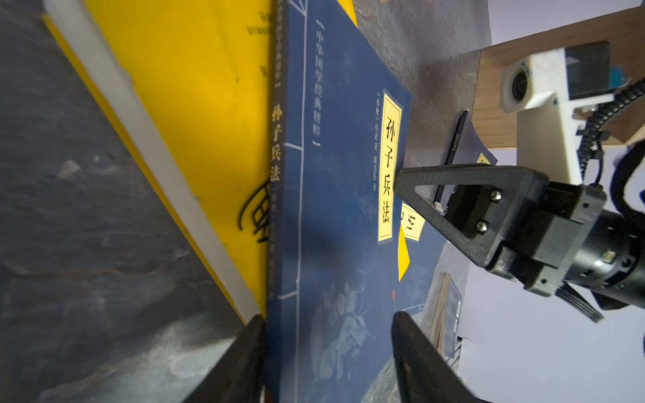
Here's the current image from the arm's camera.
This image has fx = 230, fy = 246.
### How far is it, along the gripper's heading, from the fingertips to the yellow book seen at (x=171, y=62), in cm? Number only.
3.3

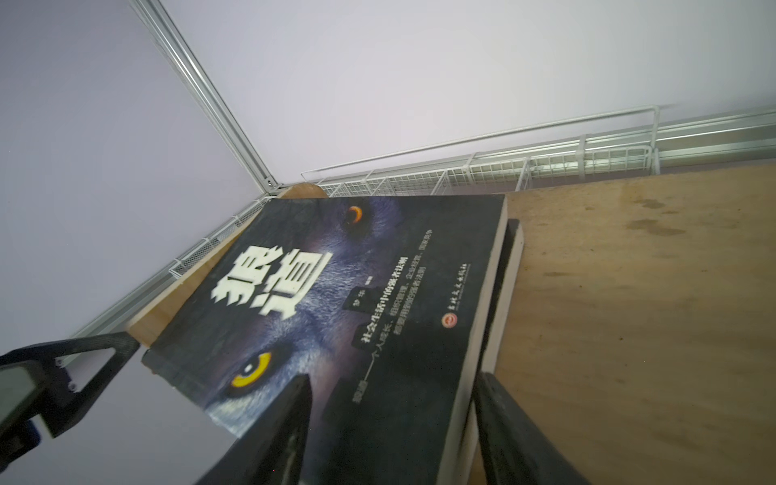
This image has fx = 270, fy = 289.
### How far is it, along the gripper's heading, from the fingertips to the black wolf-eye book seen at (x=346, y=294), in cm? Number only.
5.3

